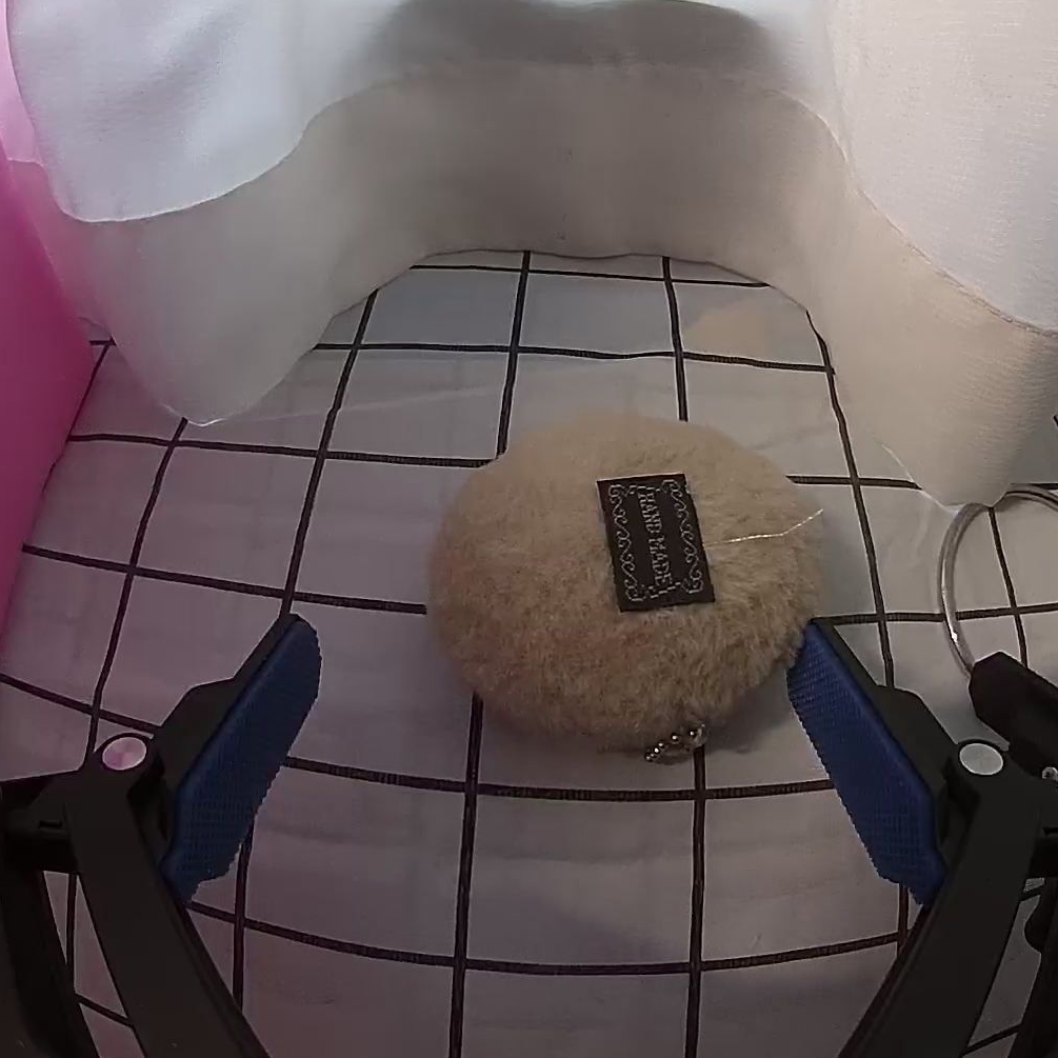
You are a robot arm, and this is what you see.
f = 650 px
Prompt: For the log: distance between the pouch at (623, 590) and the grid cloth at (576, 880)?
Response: 0.066 m

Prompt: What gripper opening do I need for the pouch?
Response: Maybe 0.069 m.

